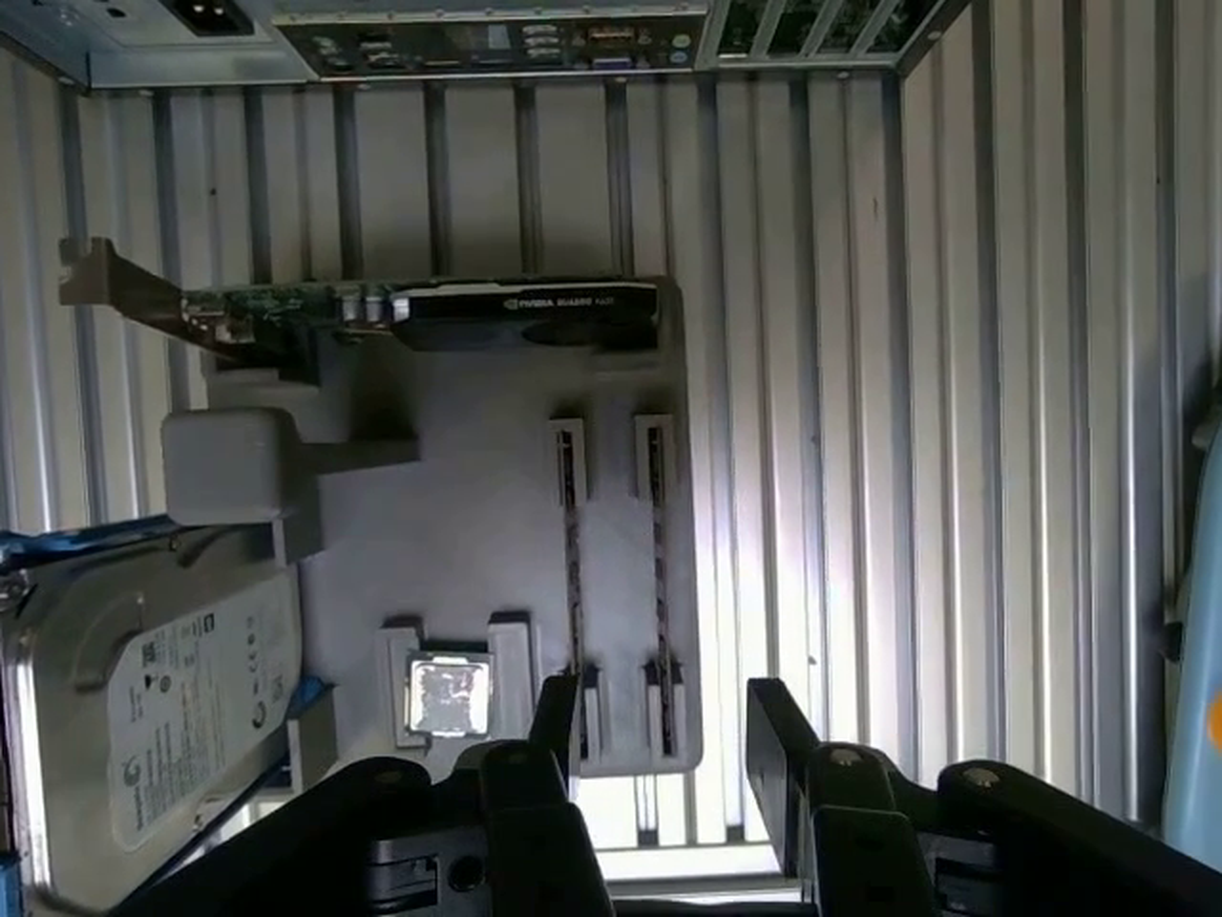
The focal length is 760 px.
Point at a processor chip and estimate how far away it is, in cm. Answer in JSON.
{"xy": [447, 692], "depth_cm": 31.8}
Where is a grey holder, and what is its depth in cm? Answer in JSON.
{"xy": [476, 497], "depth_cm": 32.4}
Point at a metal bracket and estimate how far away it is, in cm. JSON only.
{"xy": [126, 287], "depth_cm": 21.1}
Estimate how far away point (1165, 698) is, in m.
0.34
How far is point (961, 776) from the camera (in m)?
0.11
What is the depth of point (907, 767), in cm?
34.1
